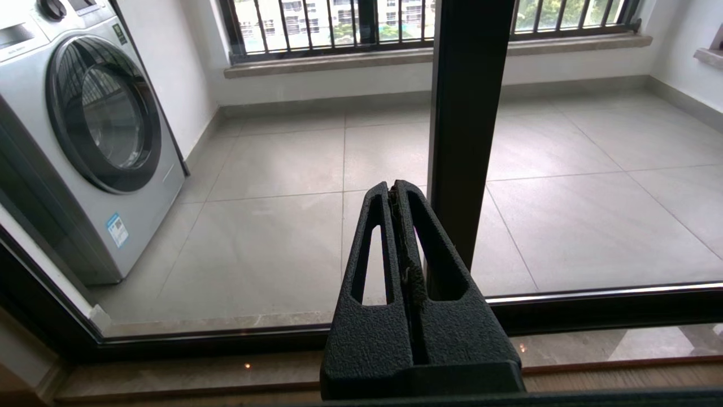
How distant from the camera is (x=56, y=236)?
3.663ft

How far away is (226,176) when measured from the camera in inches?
68.03

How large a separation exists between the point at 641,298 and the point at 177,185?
1.79m

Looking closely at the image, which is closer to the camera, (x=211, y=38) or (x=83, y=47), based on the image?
(x=83, y=47)

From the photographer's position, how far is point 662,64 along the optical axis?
1.83m

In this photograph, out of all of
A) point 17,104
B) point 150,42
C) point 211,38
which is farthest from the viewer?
point 211,38

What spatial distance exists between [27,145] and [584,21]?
2.36 m

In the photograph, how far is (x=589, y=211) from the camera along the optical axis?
4.363 ft

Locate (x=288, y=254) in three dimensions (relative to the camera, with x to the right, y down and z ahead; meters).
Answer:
(-0.271, 0.178, 1.323)

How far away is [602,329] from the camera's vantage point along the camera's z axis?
1055mm

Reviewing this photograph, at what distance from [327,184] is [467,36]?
1.13 m

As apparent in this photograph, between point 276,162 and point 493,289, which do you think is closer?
point 493,289

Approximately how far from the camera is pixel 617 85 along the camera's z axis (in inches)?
75.21

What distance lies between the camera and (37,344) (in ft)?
3.06

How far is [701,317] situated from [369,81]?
1.75 metres

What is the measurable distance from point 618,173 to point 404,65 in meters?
1.17

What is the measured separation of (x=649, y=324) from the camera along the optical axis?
100.8cm

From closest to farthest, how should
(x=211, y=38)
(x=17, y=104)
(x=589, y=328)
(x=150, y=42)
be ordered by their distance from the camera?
(x=17, y=104), (x=589, y=328), (x=150, y=42), (x=211, y=38)

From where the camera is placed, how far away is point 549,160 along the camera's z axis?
1552 millimetres

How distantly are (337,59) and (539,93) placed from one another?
1.14m

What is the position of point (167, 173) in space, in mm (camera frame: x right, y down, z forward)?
(-848, -138, 1561)

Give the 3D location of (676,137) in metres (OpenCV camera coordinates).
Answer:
(1.416, -0.308, 1.611)

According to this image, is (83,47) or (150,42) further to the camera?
(150,42)
